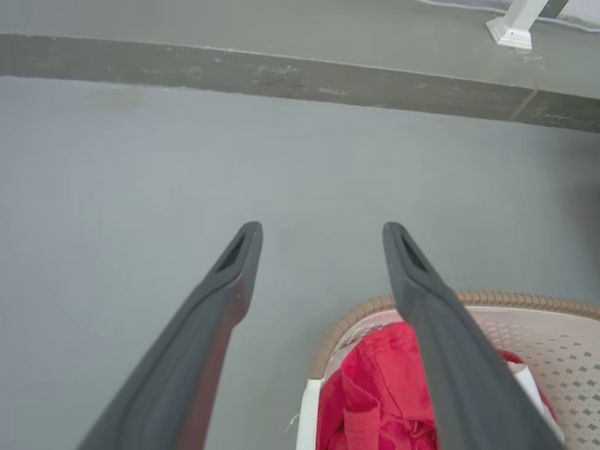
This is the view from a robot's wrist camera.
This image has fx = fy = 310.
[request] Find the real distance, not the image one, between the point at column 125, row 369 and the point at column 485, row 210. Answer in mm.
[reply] 483 mm
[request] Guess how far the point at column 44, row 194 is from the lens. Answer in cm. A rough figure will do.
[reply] 39 cm
